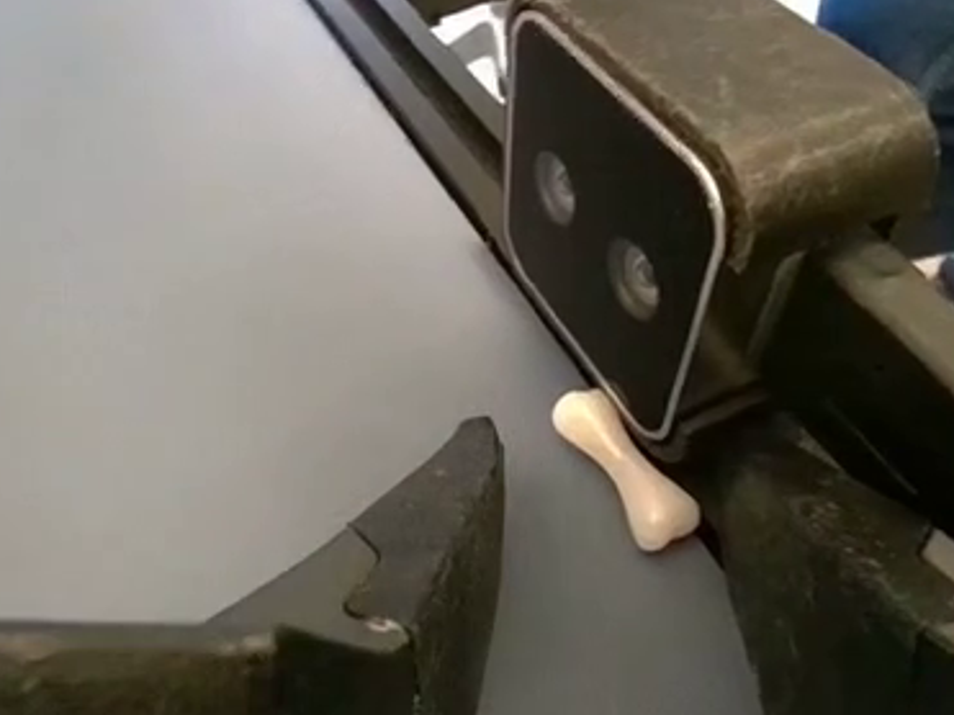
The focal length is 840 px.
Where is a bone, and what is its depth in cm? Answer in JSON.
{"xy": [662, 510], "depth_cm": 10.4}
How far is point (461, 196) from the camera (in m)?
0.152
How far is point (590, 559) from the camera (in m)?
0.107
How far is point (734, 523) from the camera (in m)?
0.092
